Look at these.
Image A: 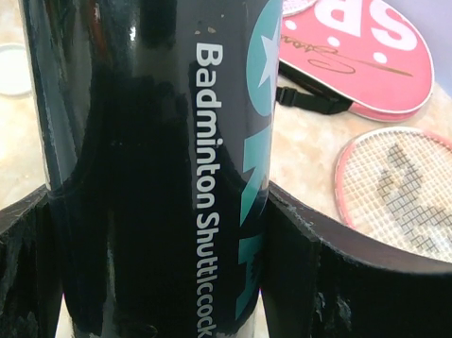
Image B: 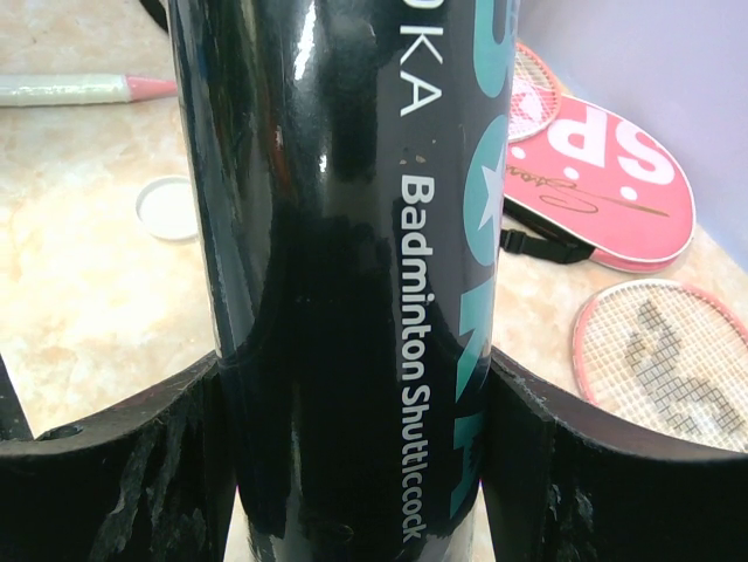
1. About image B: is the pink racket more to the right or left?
right
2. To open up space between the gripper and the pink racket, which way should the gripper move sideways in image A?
left
